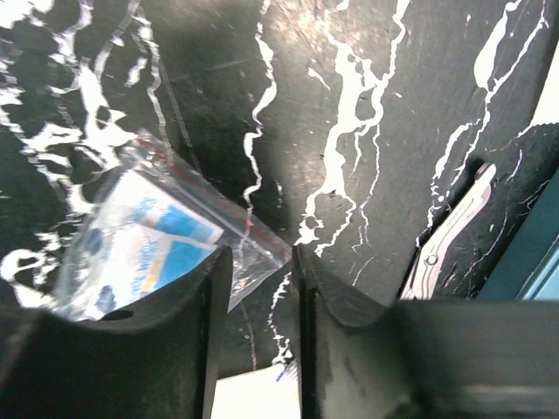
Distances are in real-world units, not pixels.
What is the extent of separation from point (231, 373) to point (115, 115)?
157 mm

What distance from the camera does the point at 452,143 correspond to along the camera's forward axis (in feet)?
0.51

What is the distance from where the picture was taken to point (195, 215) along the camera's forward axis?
15.7cm

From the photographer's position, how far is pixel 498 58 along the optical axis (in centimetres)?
14.1

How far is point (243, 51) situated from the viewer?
0.13m

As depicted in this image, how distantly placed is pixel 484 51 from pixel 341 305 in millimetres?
127

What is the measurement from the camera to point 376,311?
0.07 metres

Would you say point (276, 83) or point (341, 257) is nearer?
point (276, 83)

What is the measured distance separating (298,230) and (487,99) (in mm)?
102

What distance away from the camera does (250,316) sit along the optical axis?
18.8cm

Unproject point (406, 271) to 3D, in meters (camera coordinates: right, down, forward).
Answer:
(0.069, 0.032, 0.187)

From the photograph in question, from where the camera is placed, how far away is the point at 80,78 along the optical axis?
0.416 ft

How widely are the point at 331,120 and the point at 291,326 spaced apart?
11.5cm

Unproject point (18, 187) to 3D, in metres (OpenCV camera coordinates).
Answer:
(-0.109, -0.011, 0.142)

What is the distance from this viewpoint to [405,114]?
14.8cm

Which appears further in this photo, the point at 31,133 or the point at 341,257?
the point at 341,257
